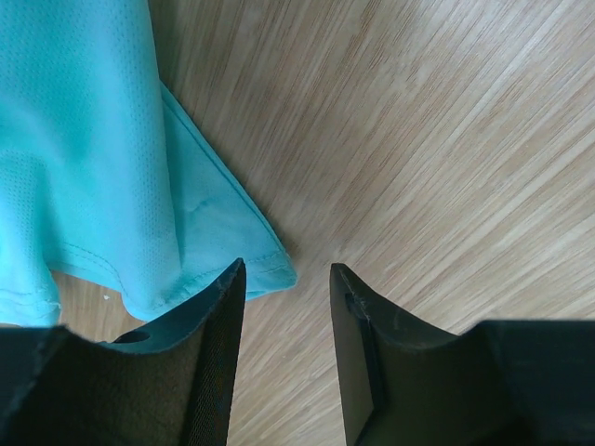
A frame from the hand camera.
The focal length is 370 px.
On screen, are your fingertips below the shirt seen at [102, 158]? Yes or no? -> yes
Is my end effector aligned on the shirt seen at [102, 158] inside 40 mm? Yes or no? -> no
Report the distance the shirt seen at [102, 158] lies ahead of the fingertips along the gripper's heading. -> 2.4 cm
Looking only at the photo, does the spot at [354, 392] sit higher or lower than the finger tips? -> lower
